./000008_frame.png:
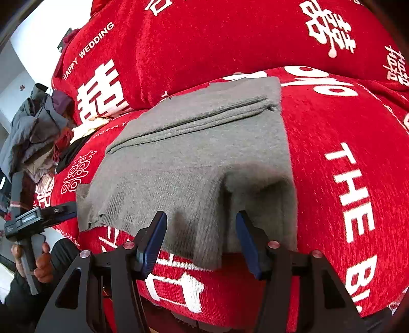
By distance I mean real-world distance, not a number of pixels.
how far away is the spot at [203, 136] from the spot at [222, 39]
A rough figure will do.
Roughly 30 cm

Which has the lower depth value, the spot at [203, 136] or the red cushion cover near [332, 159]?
The red cushion cover near [332, 159]

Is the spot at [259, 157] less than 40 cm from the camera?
Yes

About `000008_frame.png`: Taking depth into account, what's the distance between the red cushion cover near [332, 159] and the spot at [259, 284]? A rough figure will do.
Roughly 14 cm

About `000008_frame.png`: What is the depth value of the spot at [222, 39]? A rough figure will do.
Roughly 29 cm

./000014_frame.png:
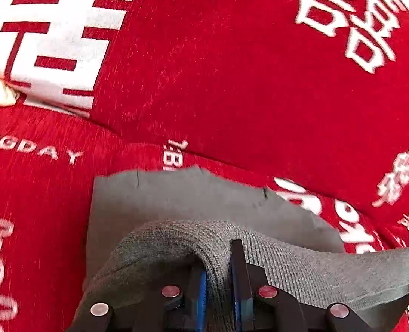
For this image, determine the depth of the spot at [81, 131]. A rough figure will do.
Roughly 34 cm

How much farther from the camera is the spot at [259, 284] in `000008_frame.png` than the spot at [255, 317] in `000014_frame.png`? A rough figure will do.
4 cm

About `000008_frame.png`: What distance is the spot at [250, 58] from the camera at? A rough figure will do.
Roughly 32 cm

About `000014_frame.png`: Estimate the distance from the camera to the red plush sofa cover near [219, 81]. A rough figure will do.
Roughly 33 cm

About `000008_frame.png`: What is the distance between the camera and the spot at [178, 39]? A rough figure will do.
Roughly 32 cm

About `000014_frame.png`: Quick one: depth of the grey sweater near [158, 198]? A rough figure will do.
Roughly 30 cm

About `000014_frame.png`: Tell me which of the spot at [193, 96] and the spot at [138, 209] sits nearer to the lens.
The spot at [138, 209]

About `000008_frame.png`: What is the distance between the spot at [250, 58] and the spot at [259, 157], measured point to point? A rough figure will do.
Roughly 33 cm

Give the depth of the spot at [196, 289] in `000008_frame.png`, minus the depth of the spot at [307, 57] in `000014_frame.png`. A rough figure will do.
-19 cm

